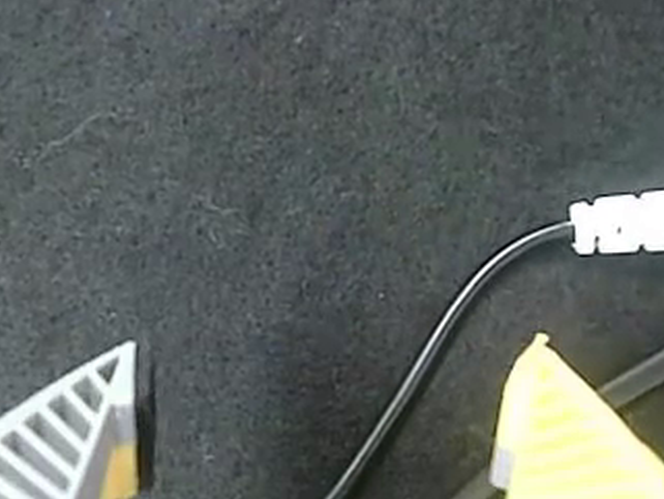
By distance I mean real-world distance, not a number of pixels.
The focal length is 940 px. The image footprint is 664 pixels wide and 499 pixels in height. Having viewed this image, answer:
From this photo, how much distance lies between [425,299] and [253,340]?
0.101 ft

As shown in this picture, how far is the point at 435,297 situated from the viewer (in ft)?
0.555

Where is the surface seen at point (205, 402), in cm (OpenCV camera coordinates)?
(-2.2, 2.7, 16.3)

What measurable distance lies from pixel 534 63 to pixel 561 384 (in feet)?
0.240

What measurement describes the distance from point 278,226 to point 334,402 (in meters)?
0.032

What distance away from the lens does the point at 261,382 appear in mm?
164

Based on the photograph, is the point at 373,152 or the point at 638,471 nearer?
the point at 638,471

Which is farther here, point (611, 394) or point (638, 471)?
point (611, 394)

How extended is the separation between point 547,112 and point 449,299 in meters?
0.038

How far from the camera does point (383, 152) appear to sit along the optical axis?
17.1cm

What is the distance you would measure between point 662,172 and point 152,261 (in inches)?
3.59

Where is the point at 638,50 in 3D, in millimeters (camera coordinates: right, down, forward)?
(54, -36, 178)

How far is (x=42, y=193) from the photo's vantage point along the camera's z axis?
0.165 metres

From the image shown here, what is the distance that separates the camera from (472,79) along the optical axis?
0.175m

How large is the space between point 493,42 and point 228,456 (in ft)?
0.288

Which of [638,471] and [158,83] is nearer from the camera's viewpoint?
[638,471]

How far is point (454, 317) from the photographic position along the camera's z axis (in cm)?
16.9

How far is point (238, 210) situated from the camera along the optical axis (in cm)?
16.8

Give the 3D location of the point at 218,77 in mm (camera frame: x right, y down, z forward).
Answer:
(-21, -31, 170)

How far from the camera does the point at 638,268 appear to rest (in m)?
0.173

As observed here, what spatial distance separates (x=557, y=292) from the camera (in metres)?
0.171
